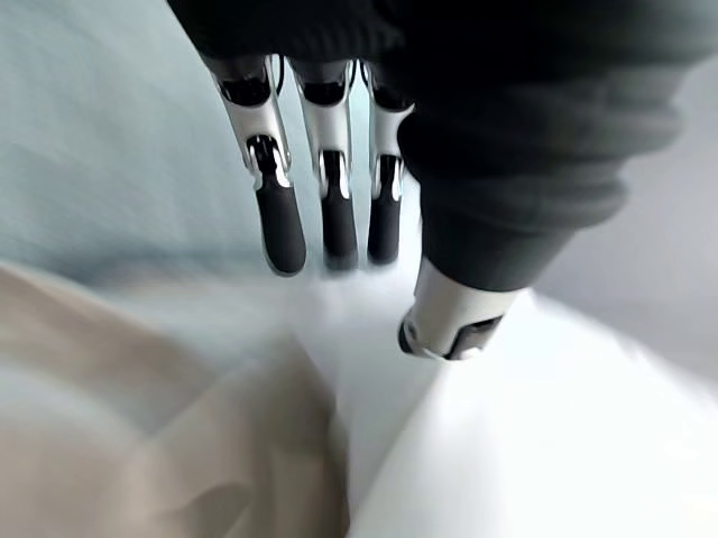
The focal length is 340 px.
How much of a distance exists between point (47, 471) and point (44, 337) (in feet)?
0.25

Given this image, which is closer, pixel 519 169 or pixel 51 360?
pixel 519 169

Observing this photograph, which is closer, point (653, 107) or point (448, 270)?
point (653, 107)

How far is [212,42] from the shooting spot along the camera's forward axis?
80 mm

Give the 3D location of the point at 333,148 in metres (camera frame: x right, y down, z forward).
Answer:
(-0.015, -0.057, 0.147)

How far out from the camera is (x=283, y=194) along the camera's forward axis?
0.459ft

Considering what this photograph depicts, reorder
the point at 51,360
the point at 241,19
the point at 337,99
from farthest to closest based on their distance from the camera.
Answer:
the point at 51,360
the point at 337,99
the point at 241,19

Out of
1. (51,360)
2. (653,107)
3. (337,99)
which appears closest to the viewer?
(653,107)

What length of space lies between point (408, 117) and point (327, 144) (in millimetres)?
85

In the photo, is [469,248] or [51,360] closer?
[469,248]

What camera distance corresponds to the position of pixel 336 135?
144 mm

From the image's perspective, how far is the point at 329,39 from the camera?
2.71 inches

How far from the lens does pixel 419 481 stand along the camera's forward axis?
0.15 meters

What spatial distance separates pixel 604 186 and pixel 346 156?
0.371 feet

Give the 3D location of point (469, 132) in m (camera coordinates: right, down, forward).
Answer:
(0.018, -0.026, 0.060)

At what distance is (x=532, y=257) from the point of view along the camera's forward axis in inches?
2.91

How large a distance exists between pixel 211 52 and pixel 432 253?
0.07 meters

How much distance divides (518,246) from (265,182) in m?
0.10

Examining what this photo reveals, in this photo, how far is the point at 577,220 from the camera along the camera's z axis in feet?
0.21

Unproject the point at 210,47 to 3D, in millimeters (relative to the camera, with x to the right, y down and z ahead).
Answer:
(-38, -55, 81)

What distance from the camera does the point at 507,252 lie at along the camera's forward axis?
0.07m

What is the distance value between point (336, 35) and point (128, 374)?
20.9 centimetres

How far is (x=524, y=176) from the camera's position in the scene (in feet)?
0.20
